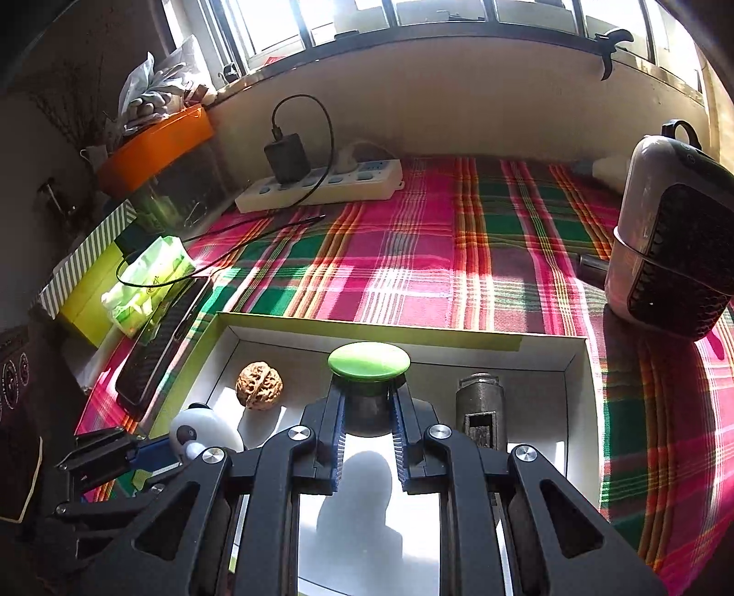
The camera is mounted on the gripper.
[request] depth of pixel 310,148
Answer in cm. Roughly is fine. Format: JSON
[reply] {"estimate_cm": 42}
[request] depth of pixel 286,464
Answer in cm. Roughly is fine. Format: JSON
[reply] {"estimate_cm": 7}
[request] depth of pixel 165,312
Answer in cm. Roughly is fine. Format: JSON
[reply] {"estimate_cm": 26}
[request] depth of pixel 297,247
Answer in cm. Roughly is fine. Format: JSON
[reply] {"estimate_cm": 29}
